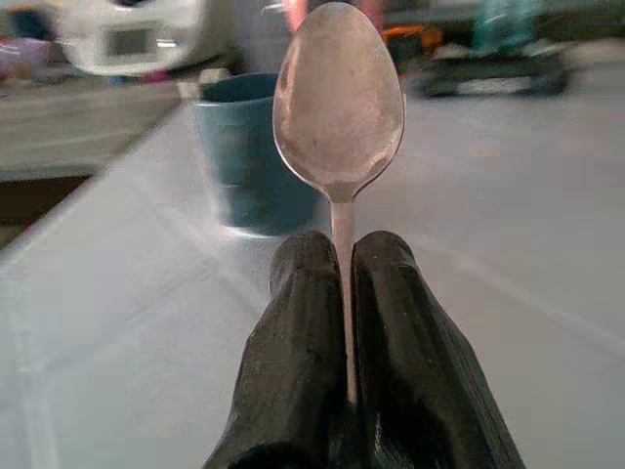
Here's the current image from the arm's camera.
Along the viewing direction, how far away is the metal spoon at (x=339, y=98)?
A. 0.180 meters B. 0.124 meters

B. 0.124 meters

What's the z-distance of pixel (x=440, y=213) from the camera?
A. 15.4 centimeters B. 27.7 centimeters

B. 27.7 centimeters

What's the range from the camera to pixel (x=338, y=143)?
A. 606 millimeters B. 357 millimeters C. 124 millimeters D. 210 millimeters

C. 124 millimeters

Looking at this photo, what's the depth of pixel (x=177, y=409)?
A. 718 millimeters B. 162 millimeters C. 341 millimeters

B. 162 millimeters

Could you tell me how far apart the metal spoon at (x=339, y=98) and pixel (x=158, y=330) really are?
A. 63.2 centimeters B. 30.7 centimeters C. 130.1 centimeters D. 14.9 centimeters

D. 14.9 centimeters

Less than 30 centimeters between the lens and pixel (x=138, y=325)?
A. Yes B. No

A. Yes

